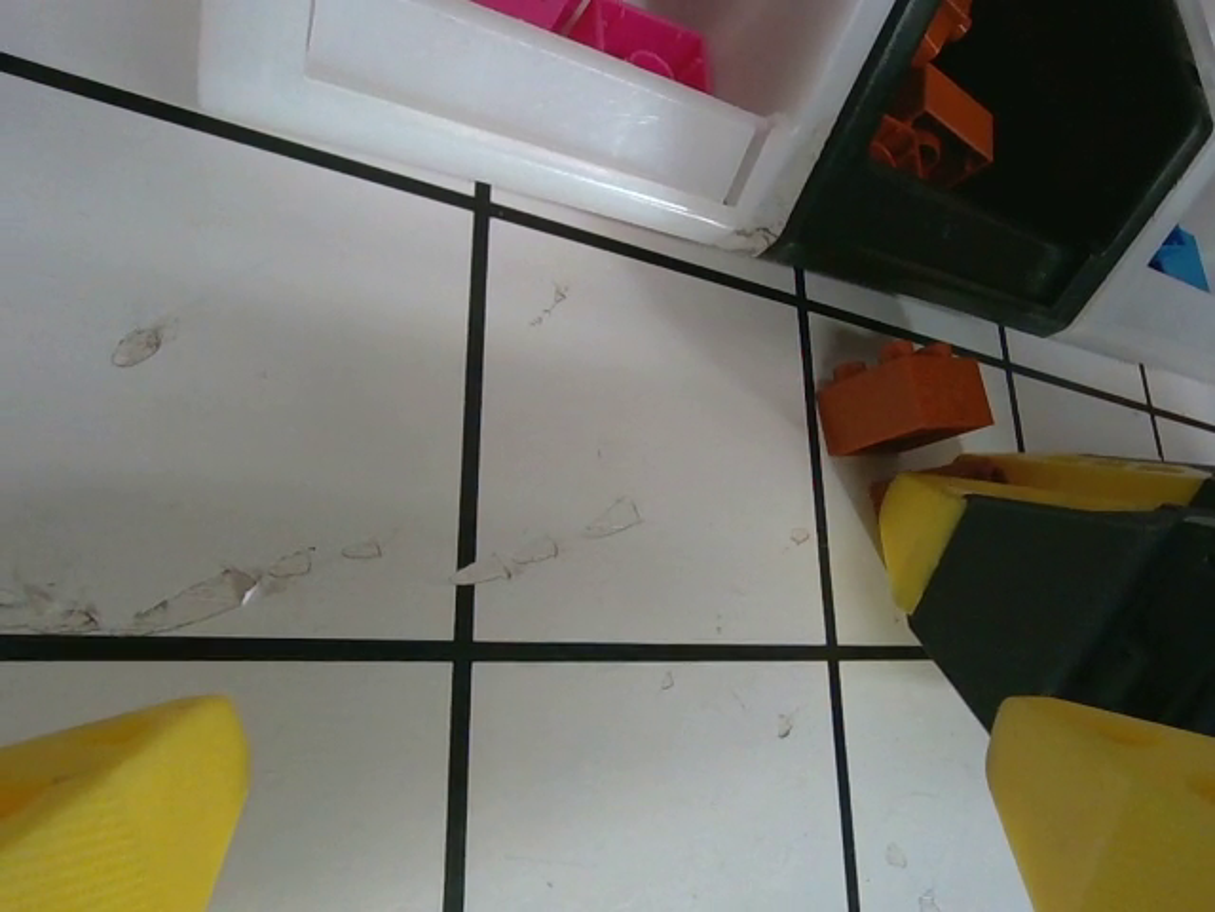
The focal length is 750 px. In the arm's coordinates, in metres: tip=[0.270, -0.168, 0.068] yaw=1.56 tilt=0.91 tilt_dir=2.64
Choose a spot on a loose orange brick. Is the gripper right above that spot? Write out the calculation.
Loose orange brick: at (908, 403)
Going straight down, the gripper lands at: (449, 721)
Offset right in the image ~ 0.103 m
Offset up in the image ~ 0.076 m
Image right, in the arm's axes = (cos(yaw), sin(yaw)) = (cos(1.56), sin(1.56)) = (0.011, 1.000)
Image up, in the arm's axes = (-sin(yaw), cos(yaw)) = (-1.000, 0.011)
Move = offset right * image right + offset up * image up = 0.103 * (0.011, 1.000) + 0.076 * (-1.000, 0.011) = (-0.075, 0.104) m
Goal = tip + move = (0.270, -0.168) + (-0.075, 0.104) = (0.195, -0.064) m
Length of the move = sqrt((-0.075)**2 + 0.104**2) = 0.128 m
Lined up (within 0.02 m)? 0.128 >= 0.02, so no
